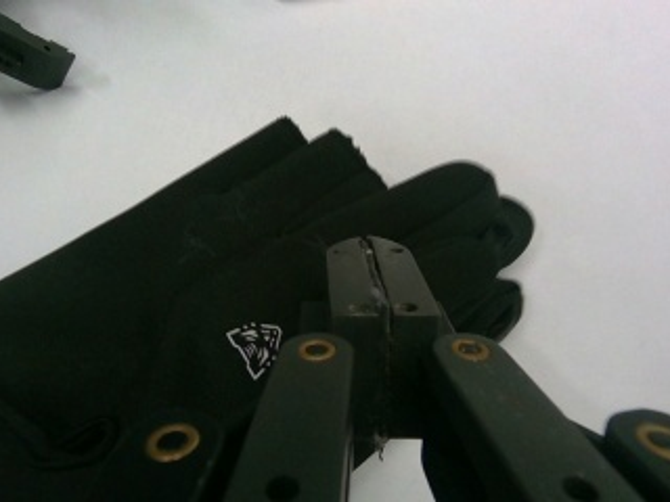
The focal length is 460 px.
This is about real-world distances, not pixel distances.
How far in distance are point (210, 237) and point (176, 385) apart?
0.054m

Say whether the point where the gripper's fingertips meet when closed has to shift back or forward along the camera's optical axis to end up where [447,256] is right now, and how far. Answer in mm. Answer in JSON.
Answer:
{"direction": "forward", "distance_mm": 42}

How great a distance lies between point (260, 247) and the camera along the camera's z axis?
0.518 feet

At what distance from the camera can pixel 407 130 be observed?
0.675 feet

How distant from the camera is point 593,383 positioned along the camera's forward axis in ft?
0.488

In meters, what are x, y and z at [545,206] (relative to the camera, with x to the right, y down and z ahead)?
(0.084, -0.018, 0.183)

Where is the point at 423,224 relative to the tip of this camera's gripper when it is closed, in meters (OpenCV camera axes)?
(0.025, -0.016, 0.052)

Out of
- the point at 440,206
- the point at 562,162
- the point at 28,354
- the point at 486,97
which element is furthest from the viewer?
the point at 486,97

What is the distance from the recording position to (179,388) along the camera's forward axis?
13.0 centimetres

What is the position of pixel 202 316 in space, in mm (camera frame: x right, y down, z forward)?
(-42, 21, 142)

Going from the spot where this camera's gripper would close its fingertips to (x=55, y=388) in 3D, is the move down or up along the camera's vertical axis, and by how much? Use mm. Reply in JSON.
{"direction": "down", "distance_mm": 35}

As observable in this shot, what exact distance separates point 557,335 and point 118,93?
0.218 m

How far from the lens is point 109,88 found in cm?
21.8

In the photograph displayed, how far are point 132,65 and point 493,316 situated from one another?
0.206 metres

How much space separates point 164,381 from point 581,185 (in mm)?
175

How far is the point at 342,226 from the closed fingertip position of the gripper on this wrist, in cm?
5.1

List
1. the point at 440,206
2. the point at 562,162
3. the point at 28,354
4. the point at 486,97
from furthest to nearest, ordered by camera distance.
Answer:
the point at 486,97
the point at 562,162
the point at 440,206
the point at 28,354

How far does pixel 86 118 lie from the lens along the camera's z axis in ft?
0.682

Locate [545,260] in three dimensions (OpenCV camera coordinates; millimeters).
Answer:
(78, 4, 170)

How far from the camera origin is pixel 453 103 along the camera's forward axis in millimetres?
214

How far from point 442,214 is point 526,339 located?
5.2 cm

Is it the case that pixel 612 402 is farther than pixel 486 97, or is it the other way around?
pixel 486 97

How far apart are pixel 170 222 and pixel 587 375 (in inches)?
6.01

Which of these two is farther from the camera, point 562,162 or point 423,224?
point 562,162

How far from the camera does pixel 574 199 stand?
18.5 centimetres

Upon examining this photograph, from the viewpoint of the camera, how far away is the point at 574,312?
0.160 metres
